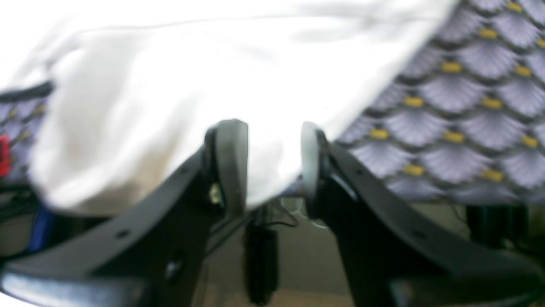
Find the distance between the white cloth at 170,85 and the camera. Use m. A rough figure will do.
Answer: I'd estimate 0.16 m.
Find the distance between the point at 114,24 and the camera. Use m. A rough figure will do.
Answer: I'd estimate 0.17 m.
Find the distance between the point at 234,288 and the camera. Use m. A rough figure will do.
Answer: I'd estimate 0.85 m.
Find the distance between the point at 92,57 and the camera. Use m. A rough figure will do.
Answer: I'd estimate 0.17 m.
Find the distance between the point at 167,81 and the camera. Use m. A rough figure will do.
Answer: I'd estimate 0.16 m.
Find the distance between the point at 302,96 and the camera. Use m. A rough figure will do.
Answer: I'd estimate 0.15 m.
